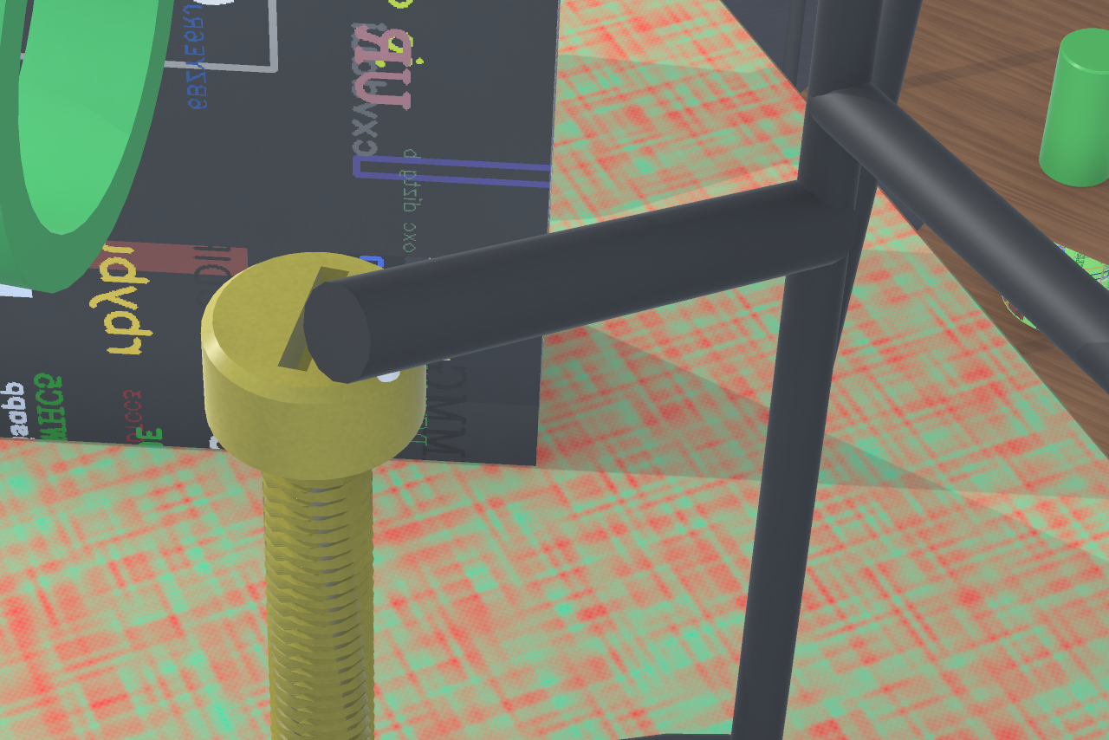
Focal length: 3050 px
the surface at (518, 229) depth estimate: 676mm
the bolt at pixel (308, 485) z distance from camera: 421mm
camera-to-surface at (190, 386) distance: 712mm
depth reading for the surface at (635, 216): 429mm
